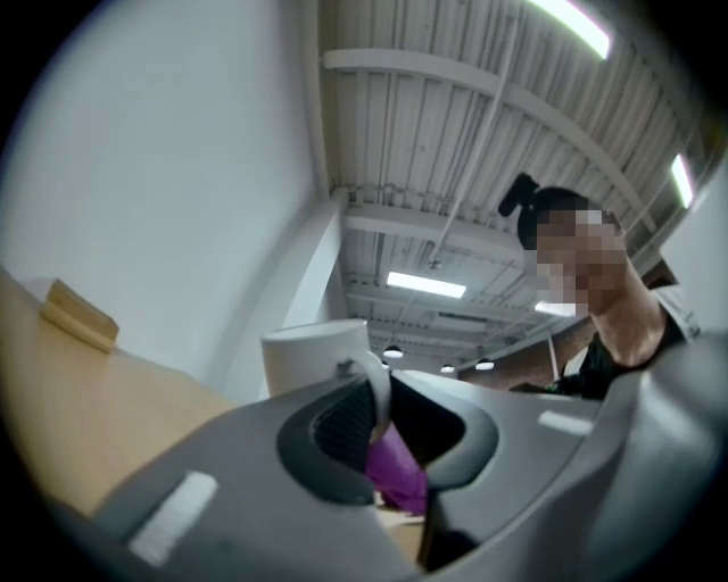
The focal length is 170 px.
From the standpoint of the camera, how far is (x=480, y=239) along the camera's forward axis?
1.807 metres

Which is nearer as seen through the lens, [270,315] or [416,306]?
[270,315]

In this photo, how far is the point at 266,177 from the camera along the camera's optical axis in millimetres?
814

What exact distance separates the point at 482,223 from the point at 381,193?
1.315 meters

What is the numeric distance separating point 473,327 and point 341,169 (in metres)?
4.363

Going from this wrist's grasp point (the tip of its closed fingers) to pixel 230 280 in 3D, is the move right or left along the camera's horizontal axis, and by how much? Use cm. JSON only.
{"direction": "left", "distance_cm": 75.3}

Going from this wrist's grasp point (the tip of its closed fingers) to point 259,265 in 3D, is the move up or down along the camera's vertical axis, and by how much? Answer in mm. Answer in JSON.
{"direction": "up", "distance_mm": 206}

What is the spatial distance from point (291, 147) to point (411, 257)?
209.7 cm

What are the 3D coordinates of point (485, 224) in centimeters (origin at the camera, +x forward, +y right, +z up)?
(188.9, 141.0, 83.3)

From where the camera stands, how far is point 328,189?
1471 mm

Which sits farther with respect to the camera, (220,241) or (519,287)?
(519,287)

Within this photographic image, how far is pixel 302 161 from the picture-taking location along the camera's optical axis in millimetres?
1106

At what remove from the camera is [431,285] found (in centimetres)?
222.9

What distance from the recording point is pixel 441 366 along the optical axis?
14.974 feet

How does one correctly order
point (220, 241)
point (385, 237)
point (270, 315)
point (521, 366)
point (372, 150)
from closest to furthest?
point (220, 241), point (270, 315), point (372, 150), point (385, 237), point (521, 366)

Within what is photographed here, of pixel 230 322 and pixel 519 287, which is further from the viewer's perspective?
pixel 519 287

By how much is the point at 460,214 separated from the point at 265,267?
2091 millimetres

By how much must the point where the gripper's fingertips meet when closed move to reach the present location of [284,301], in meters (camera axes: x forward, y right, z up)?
(0.891, -0.568, -0.023)

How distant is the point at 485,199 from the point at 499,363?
14.762ft

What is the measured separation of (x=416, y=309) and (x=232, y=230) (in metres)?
3.690

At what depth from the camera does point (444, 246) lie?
2305 millimetres

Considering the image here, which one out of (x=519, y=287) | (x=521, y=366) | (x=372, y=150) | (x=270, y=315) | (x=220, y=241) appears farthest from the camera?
(x=521, y=366)

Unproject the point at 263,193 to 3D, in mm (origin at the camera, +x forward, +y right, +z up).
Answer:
(830, -654, 567)

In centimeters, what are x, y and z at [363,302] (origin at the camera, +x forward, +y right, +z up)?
(406.8, -25.9, -31.9)

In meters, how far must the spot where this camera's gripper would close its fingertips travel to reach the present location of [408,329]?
4.502

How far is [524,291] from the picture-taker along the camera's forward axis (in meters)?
2.766

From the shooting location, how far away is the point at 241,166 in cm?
61.6
